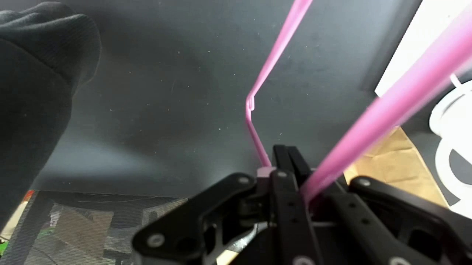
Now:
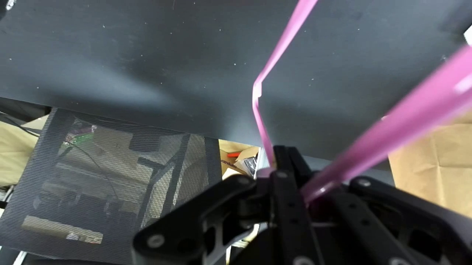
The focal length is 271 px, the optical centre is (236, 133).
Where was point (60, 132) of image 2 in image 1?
[38, 220]
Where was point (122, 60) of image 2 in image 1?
[123, 136]
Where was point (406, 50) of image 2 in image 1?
[342, 105]
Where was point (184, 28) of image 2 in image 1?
[179, 105]
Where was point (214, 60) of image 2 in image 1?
[202, 127]
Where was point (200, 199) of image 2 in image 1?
on the gripper
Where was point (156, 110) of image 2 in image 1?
[148, 178]
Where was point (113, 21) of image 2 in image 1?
[119, 105]
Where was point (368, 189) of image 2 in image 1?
on the gripper
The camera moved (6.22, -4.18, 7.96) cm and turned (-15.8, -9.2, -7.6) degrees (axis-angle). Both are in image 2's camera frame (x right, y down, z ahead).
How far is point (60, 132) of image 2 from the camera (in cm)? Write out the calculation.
Match in image 1: (38, 220)
Lens distortion: small
Without the rotation = (38, 220) rotated by (15.8, 9.2, 7.6) degrees = (100, 118)
Disparity in x = 100 - 60 = 40 px
Pixels from centre = 100 - 236 = -136 px
Depth = (focal length * move right - pixels from centre * move ahead) / disparity = (271 * 6.22 - (-136) * 7.96) / 40 = (1685.62 - (-1082.56)) / 40 = 2768.18 / 40 = 69.2 cm
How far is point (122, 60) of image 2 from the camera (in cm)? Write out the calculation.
Match in image 1: (123, 136)
Lens distortion: small
Without the rotation = (123, 136) rotated by (15.8, 9.2, 7.6) degrees = (173, 49)
Disparity in x = 173 - 122 = 51 px
Pixels from centre = 173 - 236 = -63 px
Depth = (focal length * move right - pixels from centre * move ahead) / disparity = (271 * 6.22 - (-63) * 7.96) / 51 = (1685.62 - (-501.48)) / 51 = 2187.1 / 51 = 42.9 cm
